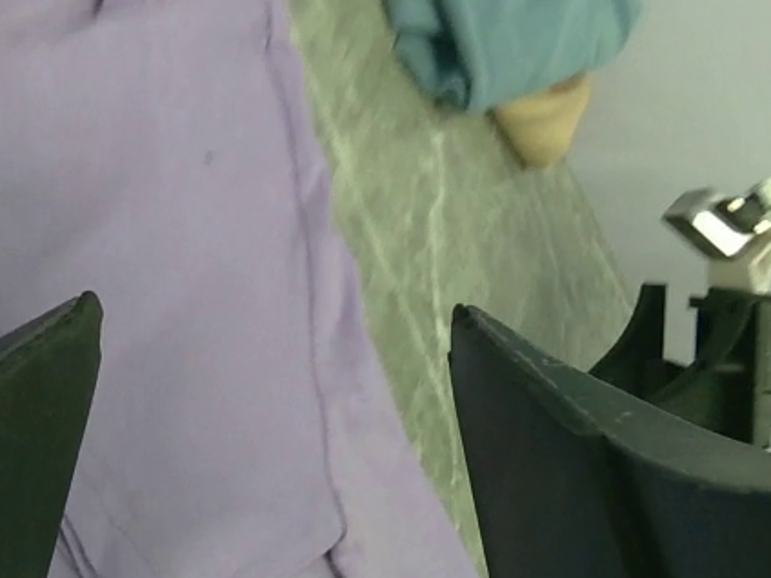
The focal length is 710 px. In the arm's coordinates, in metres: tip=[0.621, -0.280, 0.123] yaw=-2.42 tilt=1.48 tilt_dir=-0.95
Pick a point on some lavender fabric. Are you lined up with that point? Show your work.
Lavender fabric: pixel (62, 119)
Where the gripper would land, going straight down: (40, 406)
Gap right in the picture ≈ -0.018 m (measured parallel to the ground, though from here the point appears right of the landing spot)
Gap up in the picture ≈ 0.090 m
Picture right, in the arm's axes = (cos(yaw), sin(yaw)) = (cos(-2.42), sin(-2.42)) = (-0.751, -0.661)
Picture up, in the arm's axes = (-sin(yaw), cos(yaw)) = (0.661, -0.751)
Move = gap right × picture right + gap up × picture up = -0.018 × (-0.751, -0.661) + 0.090 × (0.661, -0.751) = (0.073, -0.056) m
Target = tip + move = (0.621, -0.280) + (0.073, -0.056) = (0.694, -0.336) m
Distance to move = √(0.073² + (-0.056)²) = 0.092 m
Lined up (within 0.02 m)? 0.092 ≥ 0.02, so no
